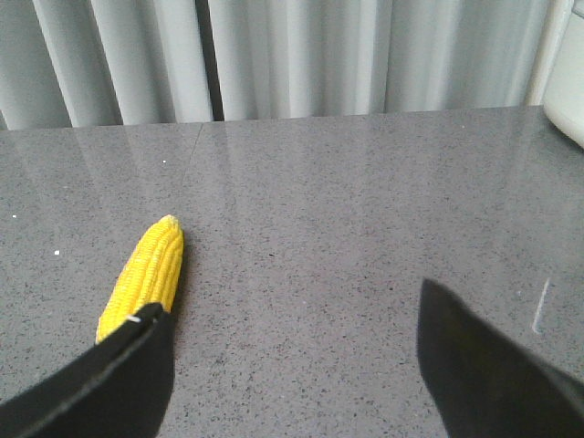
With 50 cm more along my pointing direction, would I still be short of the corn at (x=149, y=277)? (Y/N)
N
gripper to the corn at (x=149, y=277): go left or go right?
left
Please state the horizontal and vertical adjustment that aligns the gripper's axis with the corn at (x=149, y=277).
left: 12.2 cm and down: 11.6 cm
